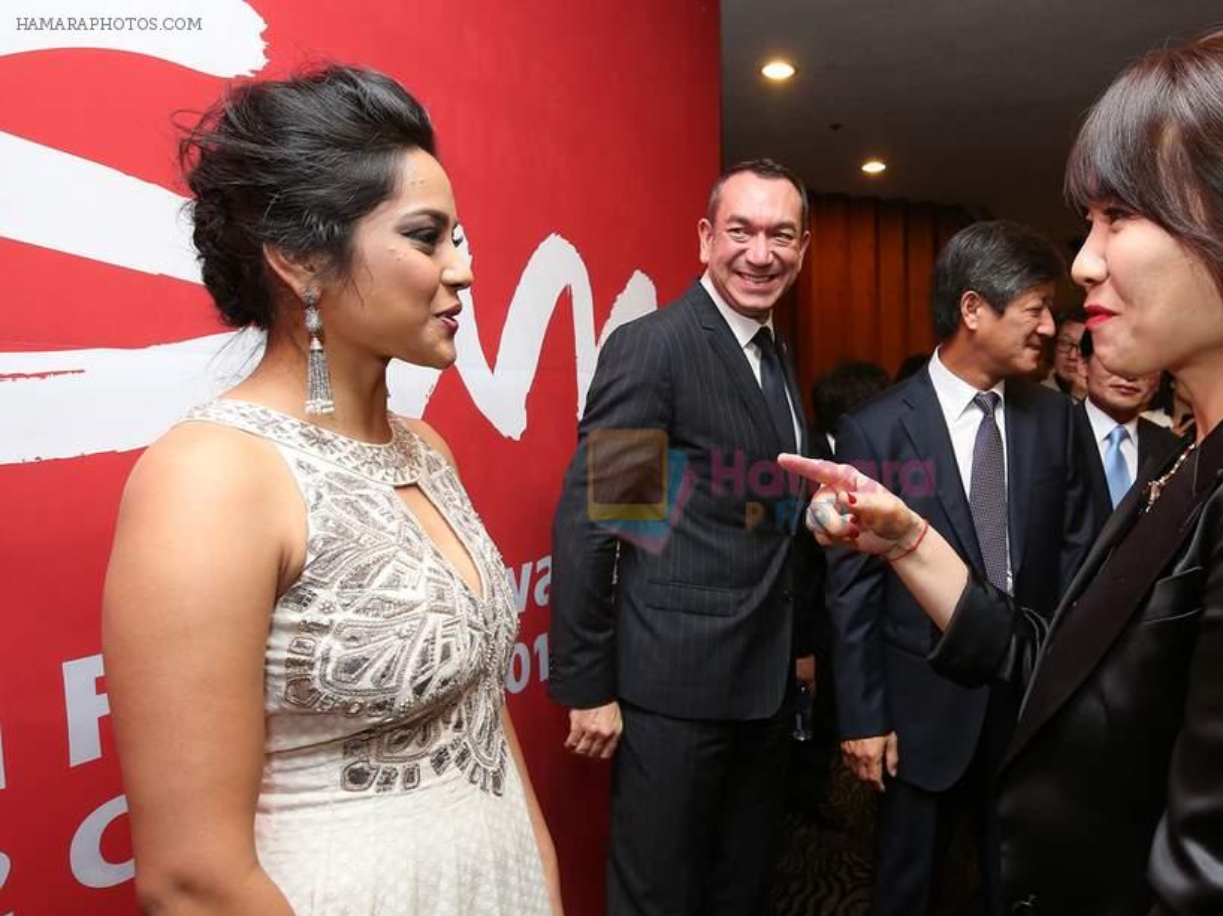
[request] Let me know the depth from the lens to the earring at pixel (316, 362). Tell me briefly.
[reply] That's 105.7 centimetres.
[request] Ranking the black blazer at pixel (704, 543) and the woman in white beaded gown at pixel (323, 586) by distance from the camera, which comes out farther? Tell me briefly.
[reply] The black blazer, by depth.
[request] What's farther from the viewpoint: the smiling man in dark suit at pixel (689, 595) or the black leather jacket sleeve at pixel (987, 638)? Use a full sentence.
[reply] The smiling man in dark suit is the more distant one.
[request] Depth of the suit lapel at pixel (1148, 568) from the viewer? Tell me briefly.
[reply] Depth: 87.4 centimetres.
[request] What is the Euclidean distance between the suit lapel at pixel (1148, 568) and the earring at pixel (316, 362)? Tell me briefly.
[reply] ~68.2 centimetres
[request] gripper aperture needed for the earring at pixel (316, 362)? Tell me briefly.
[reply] About 1.7 centimetres.
